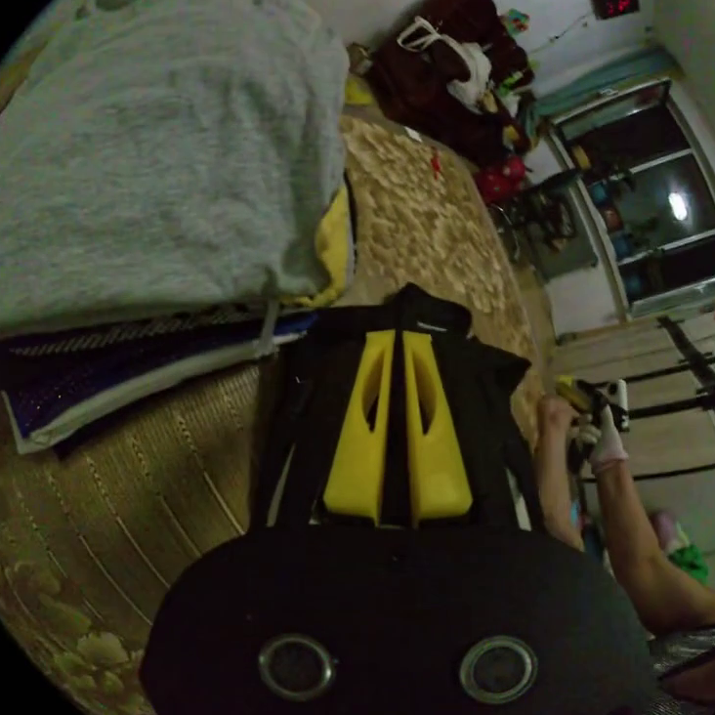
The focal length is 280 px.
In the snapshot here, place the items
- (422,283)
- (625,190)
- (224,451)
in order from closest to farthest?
(224,451), (422,283), (625,190)

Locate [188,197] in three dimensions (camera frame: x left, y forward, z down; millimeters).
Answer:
(98, 125, -87)

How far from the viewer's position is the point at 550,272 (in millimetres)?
3051

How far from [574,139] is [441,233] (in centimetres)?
376.7

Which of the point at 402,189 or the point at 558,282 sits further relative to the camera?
the point at 558,282

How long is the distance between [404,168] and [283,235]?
0.73m

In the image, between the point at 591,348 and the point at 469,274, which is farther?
the point at 591,348

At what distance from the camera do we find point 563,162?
7.638ft

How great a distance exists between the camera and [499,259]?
953 millimetres

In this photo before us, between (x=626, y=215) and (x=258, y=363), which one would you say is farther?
(x=626, y=215)

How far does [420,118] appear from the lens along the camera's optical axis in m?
1.67

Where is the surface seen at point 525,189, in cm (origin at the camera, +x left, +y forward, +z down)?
(-170.8, 223.1, -179.5)

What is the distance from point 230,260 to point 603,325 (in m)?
4.25

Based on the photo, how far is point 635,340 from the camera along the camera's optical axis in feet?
6.46

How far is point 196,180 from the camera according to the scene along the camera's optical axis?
0.13m

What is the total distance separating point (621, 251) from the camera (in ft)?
7.65

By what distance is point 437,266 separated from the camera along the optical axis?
677mm

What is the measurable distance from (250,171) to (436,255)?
627 millimetres

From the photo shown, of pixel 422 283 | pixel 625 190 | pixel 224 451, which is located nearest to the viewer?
pixel 224 451

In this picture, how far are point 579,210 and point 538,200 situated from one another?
4.030ft

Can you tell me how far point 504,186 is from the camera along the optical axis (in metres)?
2.23

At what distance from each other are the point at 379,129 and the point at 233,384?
2.636 feet

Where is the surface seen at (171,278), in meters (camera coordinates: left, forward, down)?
(0.102, 0.129, -0.041)
